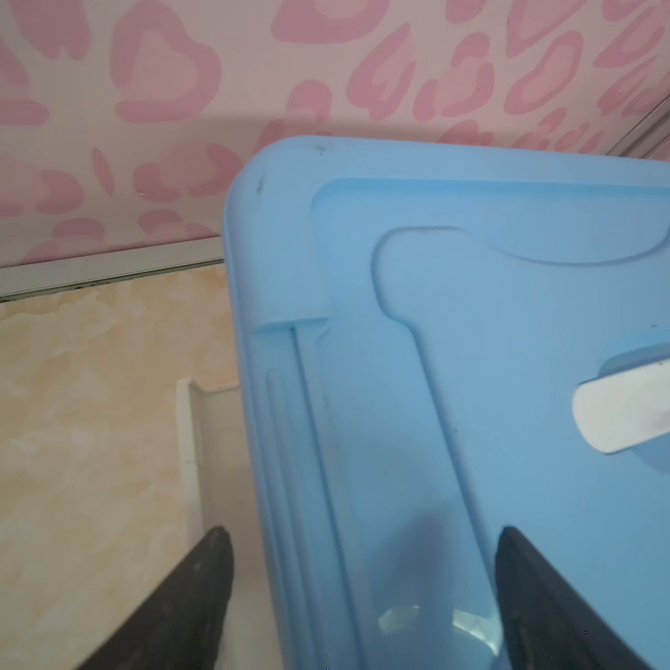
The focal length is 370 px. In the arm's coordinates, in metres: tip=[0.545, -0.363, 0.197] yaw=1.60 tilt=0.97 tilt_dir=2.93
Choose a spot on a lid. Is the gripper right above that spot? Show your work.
Lid: pixel (534, 348)
Going straight down, the gripper lands at: (353, 550)
Offset right in the image ≈ 0.070 m
Offset up in the image ≈ 0.061 m
Image right, in the arm's axes = (cos(yaw), sin(yaw)) = (cos(1.60), sin(1.60)) = (-0.029, 1.000)
Image up, in the arm's axes = (-sin(yaw), cos(yaw)) = (-1.000, -0.029)
Move = offset right × image right + offset up × image up = 0.070 × (-0.029, 1.000) + 0.061 × (-1.000, -0.029) = (-0.063, 0.068) m
Goal = tip + move = (0.545, -0.363) + (-0.063, 0.068) = (0.482, -0.295) m
Length of the move = √((-0.063)² + 0.068²) = 0.093 m
Lined up (within 0.02 m)? 0.093 ≥ 0.02, so no
